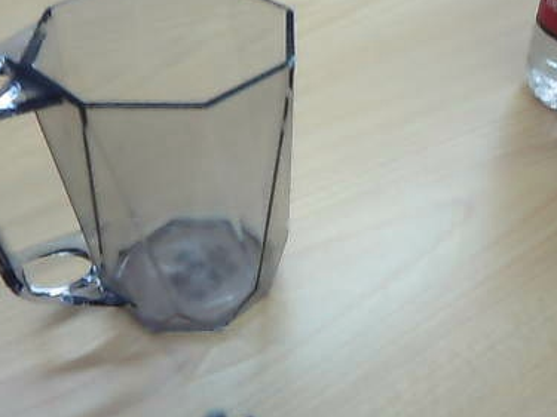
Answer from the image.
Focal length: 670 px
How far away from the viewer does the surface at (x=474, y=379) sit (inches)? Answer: Roughly 9.1 inches.
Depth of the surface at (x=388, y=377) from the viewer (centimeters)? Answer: Roughly 23.2 centimeters.
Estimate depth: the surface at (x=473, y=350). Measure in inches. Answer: Roughly 9.4 inches.
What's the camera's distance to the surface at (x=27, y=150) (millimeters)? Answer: Roughly 327 millimeters.
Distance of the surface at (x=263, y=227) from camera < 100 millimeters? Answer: No.
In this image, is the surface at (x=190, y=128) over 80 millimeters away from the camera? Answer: Yes.
